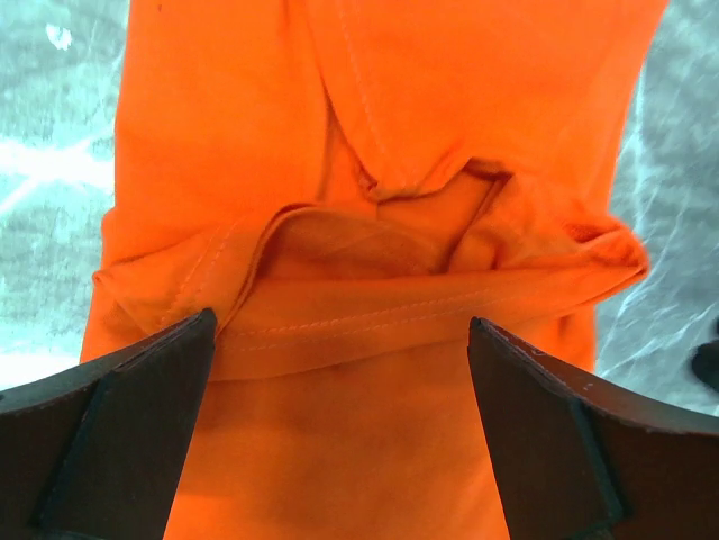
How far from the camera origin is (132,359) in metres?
0.101

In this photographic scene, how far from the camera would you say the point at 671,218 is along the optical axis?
0.785ft

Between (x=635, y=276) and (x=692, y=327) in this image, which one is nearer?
(x=635, y=276)

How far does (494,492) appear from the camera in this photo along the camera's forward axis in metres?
0.200

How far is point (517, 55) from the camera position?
0.172m

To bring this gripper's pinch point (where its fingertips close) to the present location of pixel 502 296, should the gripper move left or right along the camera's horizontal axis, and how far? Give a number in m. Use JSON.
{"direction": "right", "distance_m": 0.065}

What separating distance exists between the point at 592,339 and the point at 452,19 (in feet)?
0.505

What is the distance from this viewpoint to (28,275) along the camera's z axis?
0.150m

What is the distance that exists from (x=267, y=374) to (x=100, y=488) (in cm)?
7.9

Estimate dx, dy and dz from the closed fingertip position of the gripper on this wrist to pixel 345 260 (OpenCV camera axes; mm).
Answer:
(1, -22, 19)

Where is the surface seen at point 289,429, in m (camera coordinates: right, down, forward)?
(-0.026, 0.060, 0.168)

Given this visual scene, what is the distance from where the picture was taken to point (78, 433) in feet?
0.254

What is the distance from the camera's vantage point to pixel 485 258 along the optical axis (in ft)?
0.587

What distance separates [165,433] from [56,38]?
13.4cm

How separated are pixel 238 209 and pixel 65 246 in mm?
61

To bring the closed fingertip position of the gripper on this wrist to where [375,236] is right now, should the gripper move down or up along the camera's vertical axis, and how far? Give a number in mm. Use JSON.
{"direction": "up", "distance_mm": 31}

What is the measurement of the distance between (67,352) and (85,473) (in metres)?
0.095

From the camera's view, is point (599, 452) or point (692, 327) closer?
point (599, 452)

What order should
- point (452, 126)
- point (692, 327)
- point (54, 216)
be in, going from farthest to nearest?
point (692, 327)
point (452, 126)
point (54, 216)

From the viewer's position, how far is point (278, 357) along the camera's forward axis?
16.0cm

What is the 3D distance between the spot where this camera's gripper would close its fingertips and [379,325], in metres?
0.022

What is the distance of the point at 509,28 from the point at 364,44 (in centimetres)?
5.7

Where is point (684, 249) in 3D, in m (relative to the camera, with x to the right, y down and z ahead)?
(0.184, -0.013, 0.245)

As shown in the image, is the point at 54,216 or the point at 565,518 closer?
the point at 565,518

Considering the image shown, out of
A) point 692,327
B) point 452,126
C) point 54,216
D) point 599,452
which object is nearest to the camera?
point 599,452

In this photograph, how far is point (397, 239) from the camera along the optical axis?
17.1 centimetres

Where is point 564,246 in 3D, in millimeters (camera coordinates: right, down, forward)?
(83, -10, 176)
